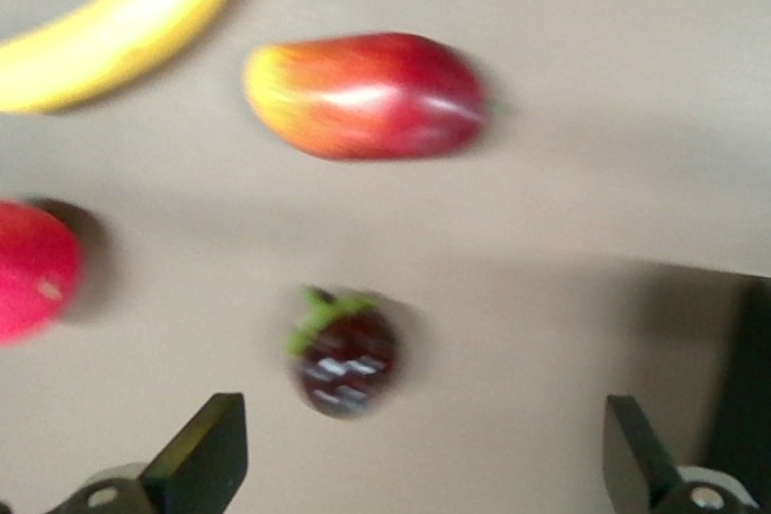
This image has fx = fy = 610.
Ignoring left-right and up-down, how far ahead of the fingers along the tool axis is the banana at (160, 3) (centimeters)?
14.6 cm
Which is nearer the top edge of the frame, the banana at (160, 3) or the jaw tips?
the banana at (160, 3)
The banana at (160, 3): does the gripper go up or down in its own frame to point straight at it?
up
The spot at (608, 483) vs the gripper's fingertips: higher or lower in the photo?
lower
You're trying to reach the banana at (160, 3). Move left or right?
left
